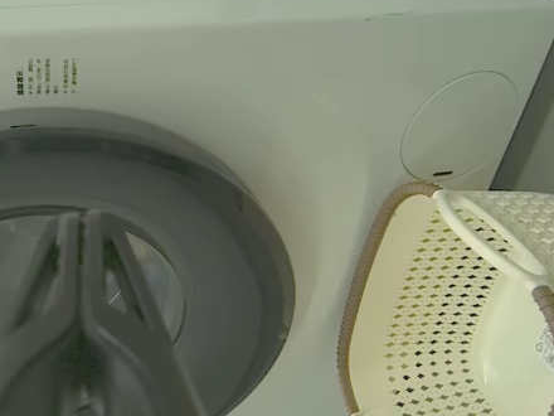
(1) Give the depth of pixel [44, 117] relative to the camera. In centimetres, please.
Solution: Looks like 40.6 centimetres.
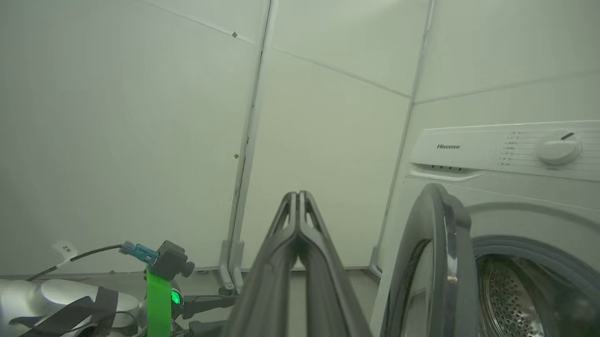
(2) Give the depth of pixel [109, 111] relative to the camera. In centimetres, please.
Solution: Looks like 76.2 centimetres.
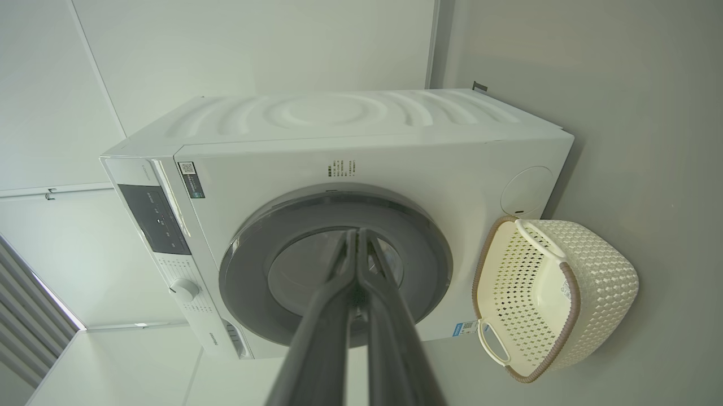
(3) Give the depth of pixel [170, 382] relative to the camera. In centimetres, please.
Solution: Looks like 117.4 centimetres.
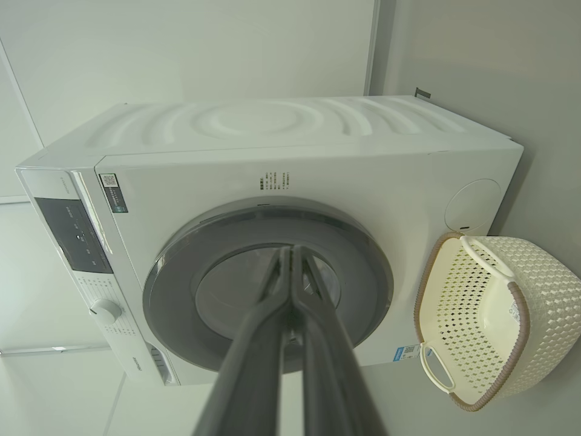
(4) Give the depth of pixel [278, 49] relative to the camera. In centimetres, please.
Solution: Looks like 87.4 centimetres.
